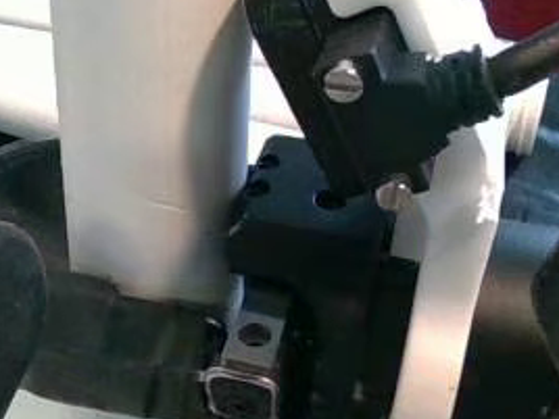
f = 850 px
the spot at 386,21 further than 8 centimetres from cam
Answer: Yes.
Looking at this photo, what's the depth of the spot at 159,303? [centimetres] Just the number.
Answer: 17.7
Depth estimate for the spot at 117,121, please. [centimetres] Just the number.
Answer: 15.2
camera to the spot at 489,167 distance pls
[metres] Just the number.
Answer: 0.145
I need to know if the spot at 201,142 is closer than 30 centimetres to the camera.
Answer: Yes.
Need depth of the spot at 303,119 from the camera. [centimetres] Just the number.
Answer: 14.8
